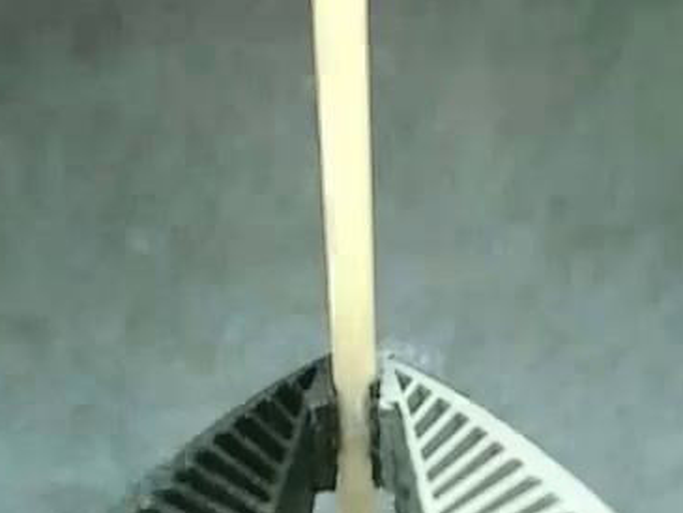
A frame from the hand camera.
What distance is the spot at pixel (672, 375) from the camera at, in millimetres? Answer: 241
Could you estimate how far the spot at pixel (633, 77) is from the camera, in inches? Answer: 9.9
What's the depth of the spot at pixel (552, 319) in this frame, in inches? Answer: 9.9
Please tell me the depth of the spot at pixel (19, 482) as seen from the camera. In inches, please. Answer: 11.9
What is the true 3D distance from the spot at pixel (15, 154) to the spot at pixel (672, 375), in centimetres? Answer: 23.8
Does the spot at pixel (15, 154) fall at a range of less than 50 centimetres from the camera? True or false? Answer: true
